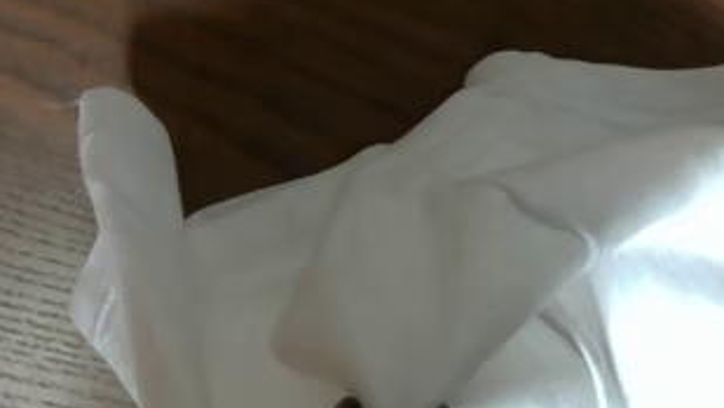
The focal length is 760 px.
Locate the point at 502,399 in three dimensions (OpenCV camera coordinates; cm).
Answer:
(4.5, 6.2, 24.3)

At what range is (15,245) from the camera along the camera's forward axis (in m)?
0.225

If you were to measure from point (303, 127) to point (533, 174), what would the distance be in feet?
0.241

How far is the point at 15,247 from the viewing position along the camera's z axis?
22.5 cm

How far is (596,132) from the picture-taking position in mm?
247

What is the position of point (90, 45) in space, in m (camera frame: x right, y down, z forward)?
(-0.077, -0.045, 0.216)

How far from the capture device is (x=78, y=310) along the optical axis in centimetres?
23.2

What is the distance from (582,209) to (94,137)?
0.150 m

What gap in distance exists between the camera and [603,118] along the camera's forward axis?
0.247 meters

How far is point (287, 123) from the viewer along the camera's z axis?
23.2cm

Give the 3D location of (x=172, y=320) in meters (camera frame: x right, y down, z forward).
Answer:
(-0.054, 0.033, 0.222)

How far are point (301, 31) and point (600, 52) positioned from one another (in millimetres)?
99

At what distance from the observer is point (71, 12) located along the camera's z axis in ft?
0.700

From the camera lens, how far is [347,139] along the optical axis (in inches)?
9.31

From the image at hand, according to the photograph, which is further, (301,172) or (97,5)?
(301,172)

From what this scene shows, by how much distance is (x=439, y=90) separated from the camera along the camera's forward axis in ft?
0.782

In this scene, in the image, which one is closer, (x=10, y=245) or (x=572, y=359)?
(x=10, y=245)

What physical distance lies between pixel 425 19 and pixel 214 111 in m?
0.070

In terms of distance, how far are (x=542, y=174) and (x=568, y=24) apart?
0.162 ft

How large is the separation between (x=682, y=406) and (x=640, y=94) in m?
0.108

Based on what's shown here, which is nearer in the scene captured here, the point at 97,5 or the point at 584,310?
the point at 97,5
